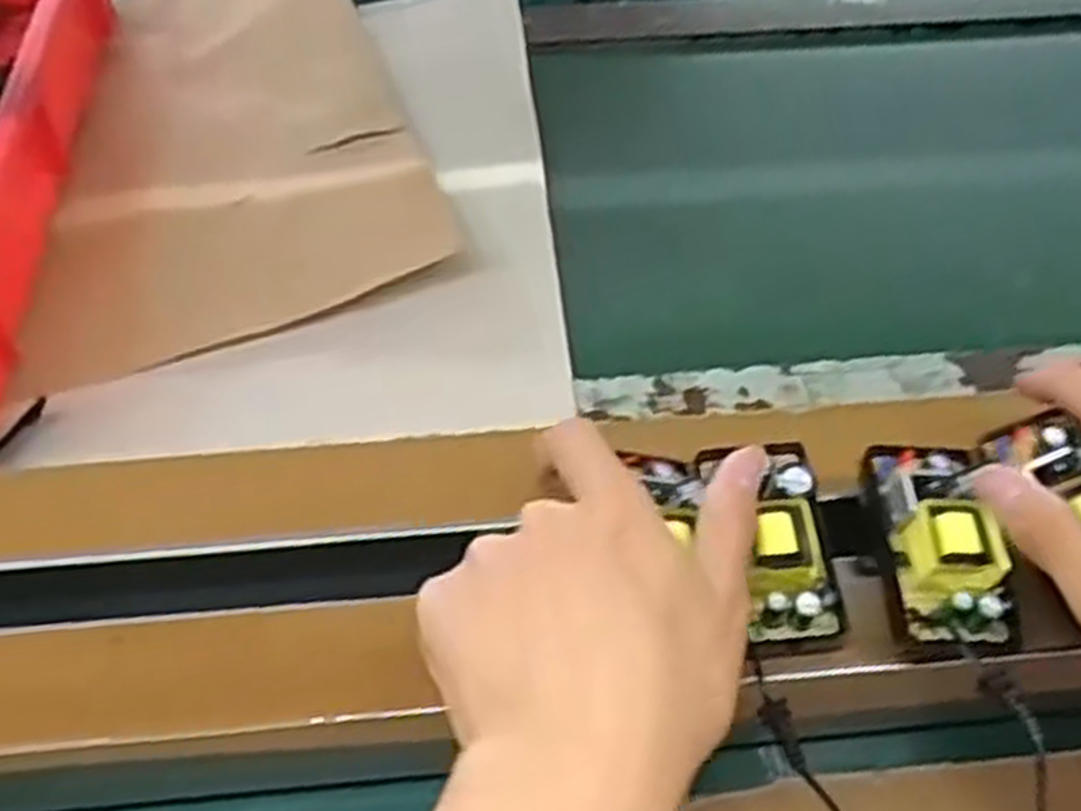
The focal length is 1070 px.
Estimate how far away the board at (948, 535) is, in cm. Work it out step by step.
Edge pixels: (914, 446), (969, 644)
True span ≈ 7.7 cm
Span in pixels = √((969 - 914)² + (644 - 446)²) = 205 px
Distance from the camera = focal length × true span / span in pixels = 1070 × 7.7 / 205 = 40.2 cm
